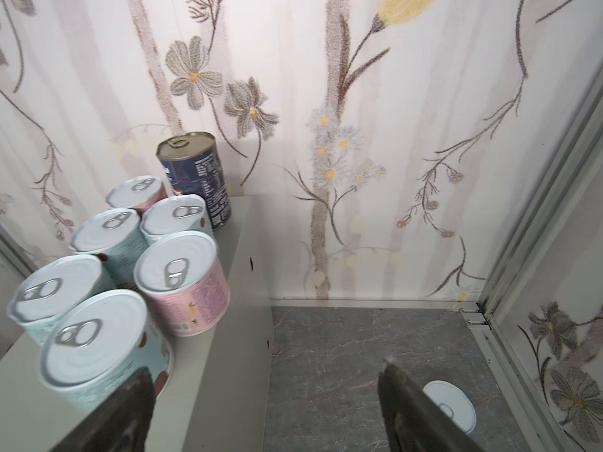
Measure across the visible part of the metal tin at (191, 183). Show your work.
Physical size ≈ 6.3 cm
Edges: (173, 188), (223, 176)
Size in pixels = √((223 − 173)² + (188 − 176)²) = 51 px
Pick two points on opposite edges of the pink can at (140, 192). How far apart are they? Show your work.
Physical size ≈ 6.5 cm
Edges: (118, 207), (160, 179)
Size in pixels = √((160 − 118)² + (207 − 179)²) = 50 px
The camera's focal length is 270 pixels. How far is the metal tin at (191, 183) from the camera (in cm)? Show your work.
Depth = focal length × physical size ÷ size in pixels = 270 × 6.3 ÷ 51 = 33.4 cm
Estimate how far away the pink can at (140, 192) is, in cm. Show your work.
Depth = focal length × physical size ÷ size in pixels = 270 × 6.5 ÷ 50 = 35.1 cm
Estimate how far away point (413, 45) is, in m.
0.39
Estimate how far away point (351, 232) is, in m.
0.60
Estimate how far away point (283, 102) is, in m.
0.46
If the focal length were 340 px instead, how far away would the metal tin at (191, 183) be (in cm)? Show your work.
Depth = focal length × physical size ÷ size in pixels = 340 × 6.3 ÷ 51 = 42.0 cm
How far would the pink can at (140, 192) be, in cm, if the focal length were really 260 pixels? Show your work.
Depth = focal length × physical size ÷ size in pixels = 260 × 6.5 ÷ 50 = 33.8 cm
